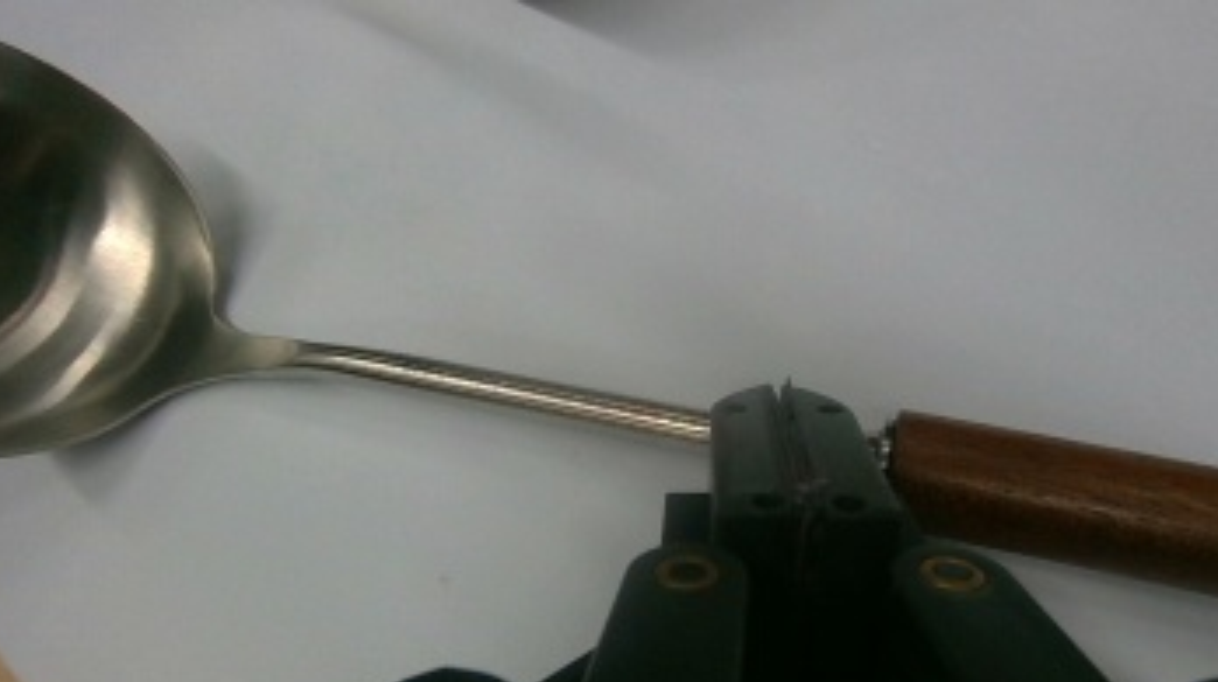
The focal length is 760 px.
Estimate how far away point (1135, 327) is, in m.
0.14
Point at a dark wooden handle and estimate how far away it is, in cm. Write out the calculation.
Location: (1167, 515)
Opposite edges: (1154, 579), (1179, 463)
Apparent span = sqrt((1179 - 1154)^2 + (579 - 463)^2) = 119 px
Physical span: about 1.8 cm
Depth = focal length * physical span / apparent span = 760 * 1.8 / 119 = 11.5 cm
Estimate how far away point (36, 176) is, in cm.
15.3
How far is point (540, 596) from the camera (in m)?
0.13
